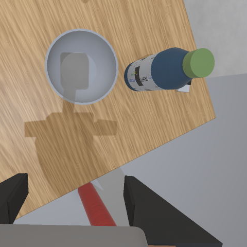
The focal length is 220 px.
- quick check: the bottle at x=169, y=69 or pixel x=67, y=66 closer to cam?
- The bottle at x=169, y=69
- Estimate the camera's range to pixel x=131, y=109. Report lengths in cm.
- 38.7 cm
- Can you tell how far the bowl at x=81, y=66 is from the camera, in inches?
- 13.5 in
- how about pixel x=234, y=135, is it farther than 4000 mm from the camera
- No
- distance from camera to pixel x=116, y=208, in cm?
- 125.1 cm
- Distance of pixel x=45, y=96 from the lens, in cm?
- 33.1 cm
